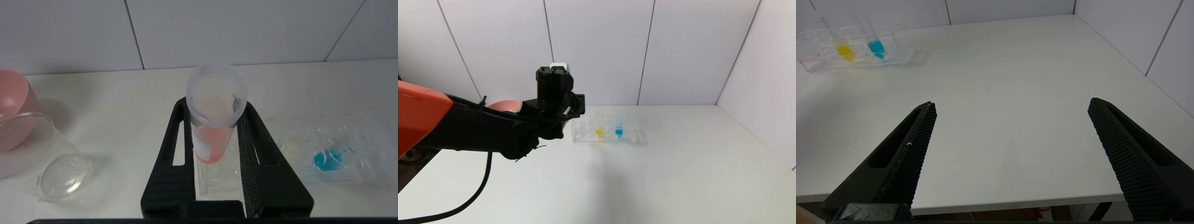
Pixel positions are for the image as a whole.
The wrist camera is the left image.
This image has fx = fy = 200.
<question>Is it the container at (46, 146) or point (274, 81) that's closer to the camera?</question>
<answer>the container at (46, 146)</answer>
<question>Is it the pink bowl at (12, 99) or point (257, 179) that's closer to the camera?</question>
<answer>point (257, 179)</answer>
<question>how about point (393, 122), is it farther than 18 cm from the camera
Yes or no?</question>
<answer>yes</answer>
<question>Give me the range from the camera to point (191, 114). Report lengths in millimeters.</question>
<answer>108 mm</answer>
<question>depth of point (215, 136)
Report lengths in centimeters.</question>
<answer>11.7 cm</answer>
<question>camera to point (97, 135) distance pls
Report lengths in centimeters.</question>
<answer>33.9 cm</answer>
